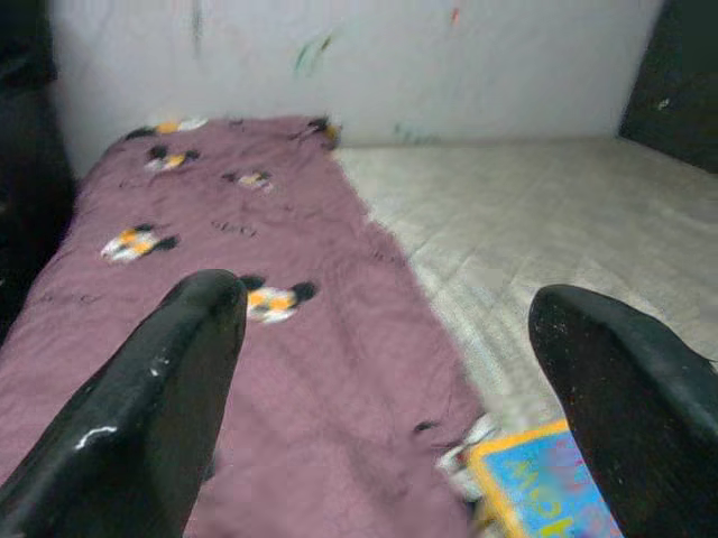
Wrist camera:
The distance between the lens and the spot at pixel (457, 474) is 0.471 m.
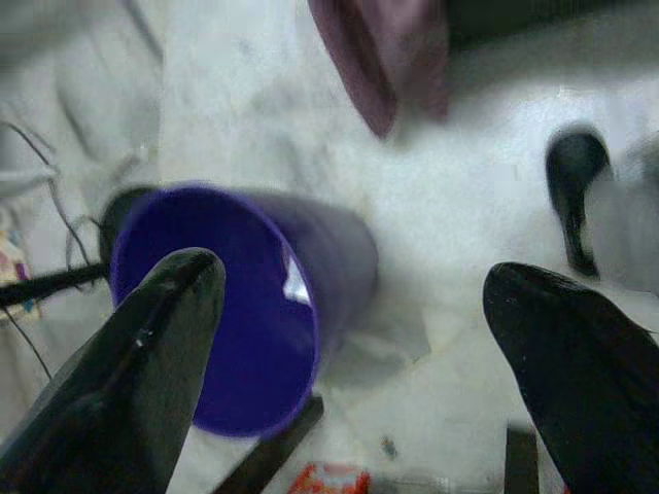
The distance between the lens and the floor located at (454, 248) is 0.608 m.
